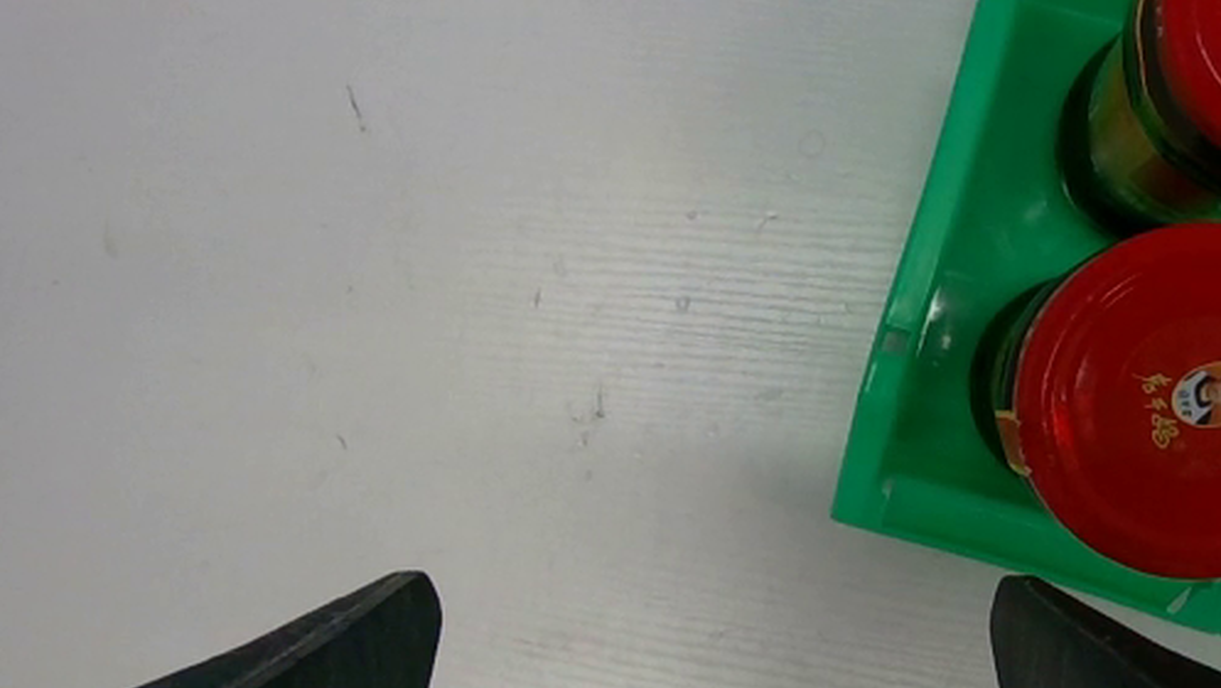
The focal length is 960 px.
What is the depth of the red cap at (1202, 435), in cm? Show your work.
Physical size ≈ 6.4 cm
Edge pixels: (1202, 224), (1202, 578)
Apparent size = 578 − 224 = 354 px
Distance from the camera = focal length × physical size ÷ apparent size = 960 × 6.4 ÷ 354 = 17.4 cm
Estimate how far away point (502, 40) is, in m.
0.320
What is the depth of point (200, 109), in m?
0.337
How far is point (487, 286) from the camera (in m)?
0.330
